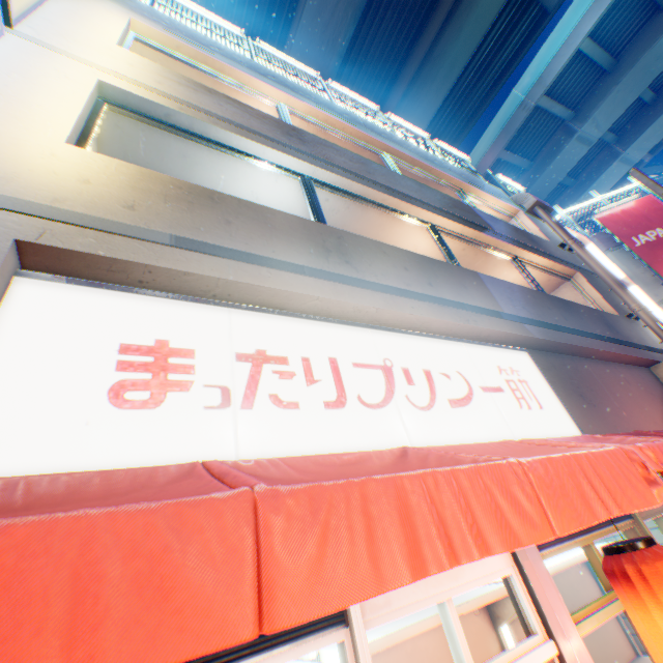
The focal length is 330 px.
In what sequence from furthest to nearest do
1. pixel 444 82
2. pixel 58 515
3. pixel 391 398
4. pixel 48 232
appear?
pixel 444 82, pixel 391 398, pixel 48 232, pixel 58 515

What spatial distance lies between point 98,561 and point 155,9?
9517 mm

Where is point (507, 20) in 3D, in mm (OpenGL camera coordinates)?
(10006, 17739, -18891)

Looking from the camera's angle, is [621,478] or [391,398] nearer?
[621,478]

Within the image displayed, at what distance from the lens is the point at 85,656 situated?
0.67 meters

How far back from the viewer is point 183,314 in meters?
2.72

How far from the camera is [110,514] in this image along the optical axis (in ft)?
2.69

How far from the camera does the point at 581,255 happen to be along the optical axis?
978 centimetres

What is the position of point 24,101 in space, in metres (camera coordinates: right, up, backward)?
(-2.86, 2.15, -3.09)

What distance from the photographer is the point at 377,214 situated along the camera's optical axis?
6.33 m

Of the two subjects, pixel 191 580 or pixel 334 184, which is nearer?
pixel 191 580

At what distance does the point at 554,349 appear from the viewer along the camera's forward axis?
225 inches

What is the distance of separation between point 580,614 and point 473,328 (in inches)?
117

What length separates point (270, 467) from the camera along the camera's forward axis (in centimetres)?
178

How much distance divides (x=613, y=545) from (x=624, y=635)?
454 centimetres

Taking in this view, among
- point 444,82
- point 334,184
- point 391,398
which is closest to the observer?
point 391,398

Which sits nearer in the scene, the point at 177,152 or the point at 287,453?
the point at 287,453

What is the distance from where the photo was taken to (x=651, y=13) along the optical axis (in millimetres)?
19188

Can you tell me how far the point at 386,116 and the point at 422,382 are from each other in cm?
1080

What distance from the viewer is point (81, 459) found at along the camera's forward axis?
1.83 m

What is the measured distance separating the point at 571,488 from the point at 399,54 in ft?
79.6

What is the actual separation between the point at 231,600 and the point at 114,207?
3039 millimetres

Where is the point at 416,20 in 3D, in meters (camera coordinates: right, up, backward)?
(4.64, 16.90, -18.00)
